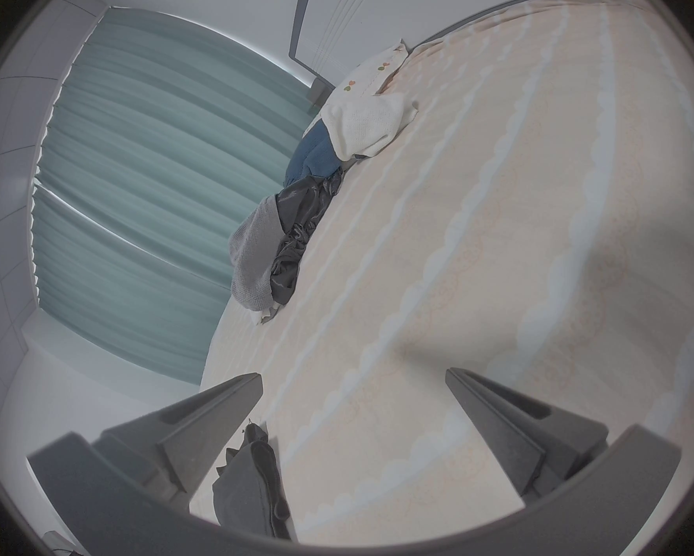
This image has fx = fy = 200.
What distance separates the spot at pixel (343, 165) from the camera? 36.8 cm
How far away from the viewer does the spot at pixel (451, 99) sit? 19.0 cm
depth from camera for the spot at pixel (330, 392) 16.7 cm
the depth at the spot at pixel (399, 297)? 15.1 cm
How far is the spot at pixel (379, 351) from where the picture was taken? 14.5 cm
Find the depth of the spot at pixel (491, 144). 12.5 cm
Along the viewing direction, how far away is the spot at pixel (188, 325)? 169.0 cm
